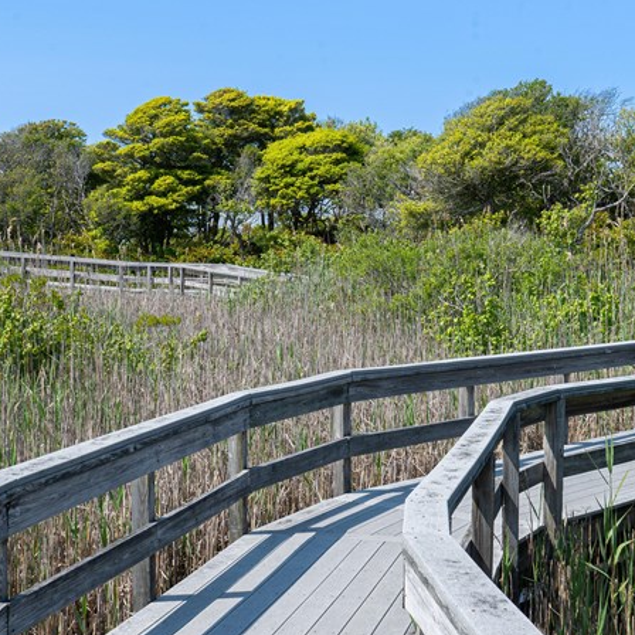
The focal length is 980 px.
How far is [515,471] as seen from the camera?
12.4ft

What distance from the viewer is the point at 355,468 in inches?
237

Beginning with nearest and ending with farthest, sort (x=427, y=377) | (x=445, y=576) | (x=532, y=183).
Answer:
(x=445, y=576) < (x=427, y=377) < (x=532, y=183)

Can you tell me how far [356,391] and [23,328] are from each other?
4.11 metres

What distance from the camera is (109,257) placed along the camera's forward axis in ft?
109

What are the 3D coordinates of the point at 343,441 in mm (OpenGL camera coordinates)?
(137, -647, -5136)

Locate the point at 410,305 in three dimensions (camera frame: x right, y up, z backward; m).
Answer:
(1.01, 0.13, -10.66)

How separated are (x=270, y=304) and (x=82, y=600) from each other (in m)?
8.19

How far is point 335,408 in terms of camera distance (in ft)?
17.0

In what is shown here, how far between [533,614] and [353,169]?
28448mm

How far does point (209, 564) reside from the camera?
3.97m

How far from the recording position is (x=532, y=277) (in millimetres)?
10471

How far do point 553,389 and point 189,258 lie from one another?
93.6ft

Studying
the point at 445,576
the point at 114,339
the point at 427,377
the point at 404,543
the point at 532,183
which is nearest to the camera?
the point at 445,576

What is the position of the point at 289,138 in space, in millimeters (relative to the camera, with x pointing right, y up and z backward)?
(-1011, 6565, -35995)

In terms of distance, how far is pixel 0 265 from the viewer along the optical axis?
18019mm

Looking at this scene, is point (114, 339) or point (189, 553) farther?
point (114, 339)

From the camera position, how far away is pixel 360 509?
4.87m

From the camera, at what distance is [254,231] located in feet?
113

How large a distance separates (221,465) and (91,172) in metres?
34.1

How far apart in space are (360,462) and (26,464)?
3399 millimetres

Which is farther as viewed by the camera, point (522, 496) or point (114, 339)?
point (114, 339)

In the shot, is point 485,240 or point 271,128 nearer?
point 485,240
